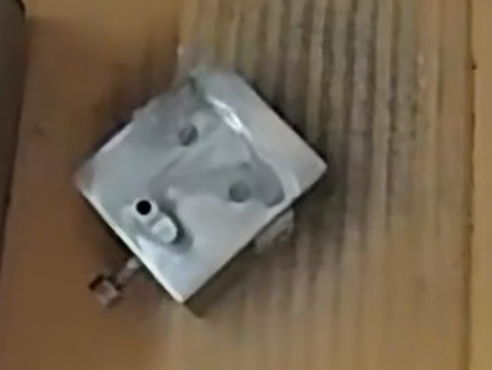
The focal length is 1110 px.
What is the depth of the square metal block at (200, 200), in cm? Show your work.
Edges: (96, 295), (309, 145)
Physical size: about 6.6 cm
Size in pixels = sqrt((309 - 96)^2 + (295 - 145)^2) = 261 px
Distance = focal length * physical size / size in pixels = 1110 * 6.6 / 261 = 28.1 cm
